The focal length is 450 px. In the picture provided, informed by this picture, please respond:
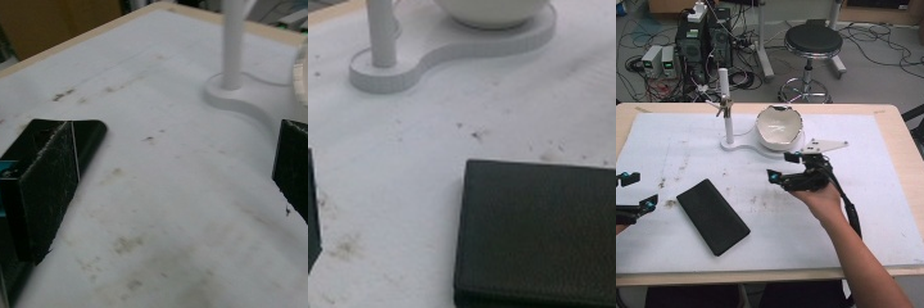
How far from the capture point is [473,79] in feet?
1.245

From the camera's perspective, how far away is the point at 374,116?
0.330 metres

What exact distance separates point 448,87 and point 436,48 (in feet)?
0.153

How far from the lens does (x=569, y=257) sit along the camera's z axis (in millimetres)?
212

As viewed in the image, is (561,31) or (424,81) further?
(561,31)

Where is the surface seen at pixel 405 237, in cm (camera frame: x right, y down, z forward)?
(-3.1, 4.5, 23.9)

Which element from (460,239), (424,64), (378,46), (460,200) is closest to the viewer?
(460,239)

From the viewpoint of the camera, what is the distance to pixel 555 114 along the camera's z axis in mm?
342

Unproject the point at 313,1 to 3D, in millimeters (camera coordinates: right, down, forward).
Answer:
(-723, -740, 2154)

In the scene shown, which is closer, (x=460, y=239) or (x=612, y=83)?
(x=460, y=239)

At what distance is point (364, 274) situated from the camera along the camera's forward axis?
0.219m

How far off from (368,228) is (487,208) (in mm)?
67

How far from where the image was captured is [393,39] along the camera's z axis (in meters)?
0.357

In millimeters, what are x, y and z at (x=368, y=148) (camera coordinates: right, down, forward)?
(-63, -3, 299)

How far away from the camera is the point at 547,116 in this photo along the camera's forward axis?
33.9 cm

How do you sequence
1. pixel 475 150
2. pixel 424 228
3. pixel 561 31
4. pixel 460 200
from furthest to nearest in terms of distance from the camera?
pixel 561 31 → pixel 475 150 → pixel 460 200 → pixel 424 228

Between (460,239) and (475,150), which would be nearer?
(460,239)

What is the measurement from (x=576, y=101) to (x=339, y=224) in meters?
0.210

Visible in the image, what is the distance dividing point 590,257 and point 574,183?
0.052 metres

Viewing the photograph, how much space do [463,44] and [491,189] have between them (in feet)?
0.643

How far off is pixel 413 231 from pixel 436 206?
0.91 inches

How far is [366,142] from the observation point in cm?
30.4

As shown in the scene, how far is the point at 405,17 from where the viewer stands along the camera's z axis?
44.9 cm
